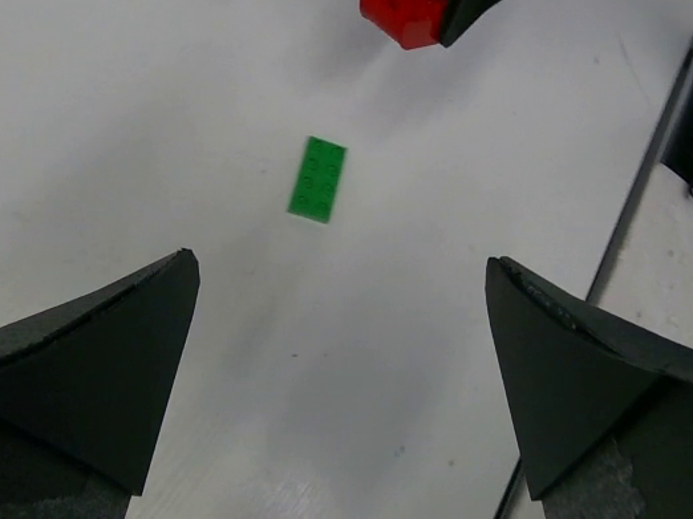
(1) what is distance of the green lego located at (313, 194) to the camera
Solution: 15.5 in.
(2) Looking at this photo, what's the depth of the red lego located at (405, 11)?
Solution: 9.9 in.
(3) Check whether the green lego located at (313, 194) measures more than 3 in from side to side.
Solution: No.
